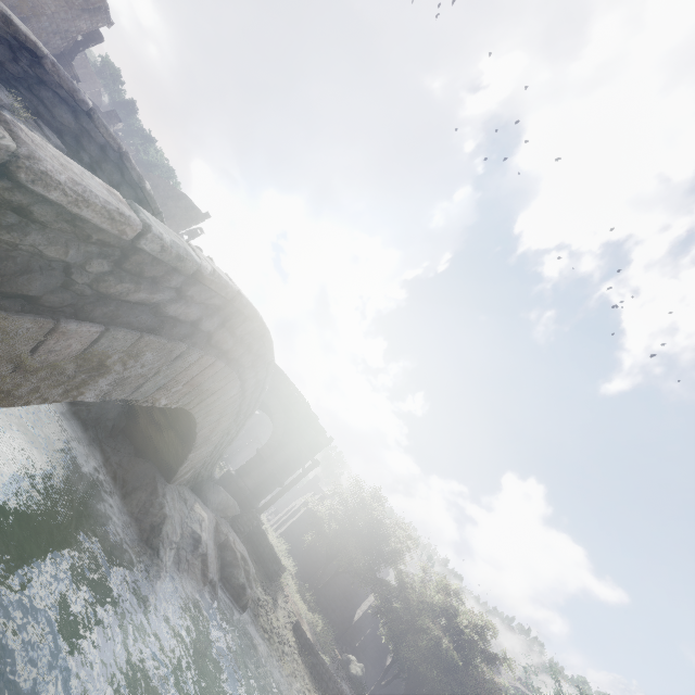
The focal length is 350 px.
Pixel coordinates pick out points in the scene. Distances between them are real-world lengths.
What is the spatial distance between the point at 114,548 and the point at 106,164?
7324 millimetres

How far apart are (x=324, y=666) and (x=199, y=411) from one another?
52.7 feet

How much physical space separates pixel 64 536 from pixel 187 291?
6959mm

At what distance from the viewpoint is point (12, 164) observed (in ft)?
4.98

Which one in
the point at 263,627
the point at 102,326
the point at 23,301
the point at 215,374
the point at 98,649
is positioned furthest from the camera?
the point at 263,627

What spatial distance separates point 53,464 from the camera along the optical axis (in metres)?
7.27

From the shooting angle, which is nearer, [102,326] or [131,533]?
[102,326]

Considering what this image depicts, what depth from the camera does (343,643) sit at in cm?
3005

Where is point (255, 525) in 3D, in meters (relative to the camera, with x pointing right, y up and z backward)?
(-4.15, -8.04, -15.73)

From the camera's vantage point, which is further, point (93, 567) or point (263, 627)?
point (263, 627)

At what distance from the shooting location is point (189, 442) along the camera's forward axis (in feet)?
24.3

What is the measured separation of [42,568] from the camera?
6.43 m

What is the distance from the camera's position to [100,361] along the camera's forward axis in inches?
116

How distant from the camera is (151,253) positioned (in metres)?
2.44

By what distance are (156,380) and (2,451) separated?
627 cm

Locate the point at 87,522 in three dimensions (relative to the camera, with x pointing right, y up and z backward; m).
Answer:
(-5.31, -3.58, -7.10)

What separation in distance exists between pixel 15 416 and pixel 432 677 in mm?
22202

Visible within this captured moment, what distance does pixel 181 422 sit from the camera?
24.2 ft

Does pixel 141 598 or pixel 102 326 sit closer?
pixel 102 326

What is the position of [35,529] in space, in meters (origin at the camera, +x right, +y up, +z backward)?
(-6.05, -3.53, -6.73)

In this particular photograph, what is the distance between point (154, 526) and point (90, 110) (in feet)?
25.8

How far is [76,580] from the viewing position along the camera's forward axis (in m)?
6.70

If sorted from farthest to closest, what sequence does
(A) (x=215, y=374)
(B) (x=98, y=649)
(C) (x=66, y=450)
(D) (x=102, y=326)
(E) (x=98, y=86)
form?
(E) (x=98, y=86), (C) (x=66, y=450), (B) (x=98, y=649), (A) (x=215, y=374), (D) (x=102, y=326)
